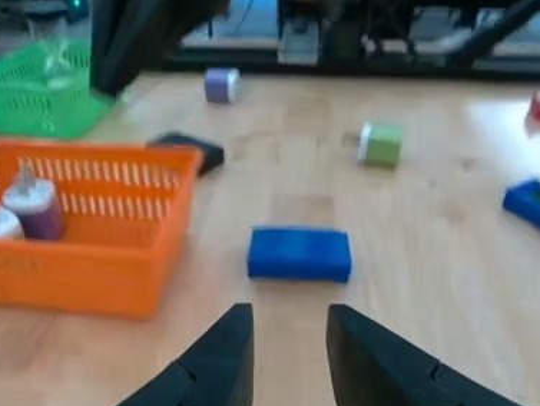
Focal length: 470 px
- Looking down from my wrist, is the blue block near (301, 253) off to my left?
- No
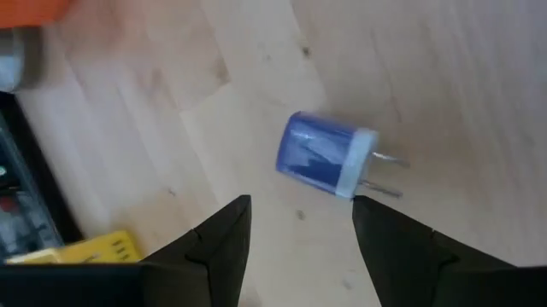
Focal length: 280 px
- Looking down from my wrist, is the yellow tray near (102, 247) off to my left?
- Yes
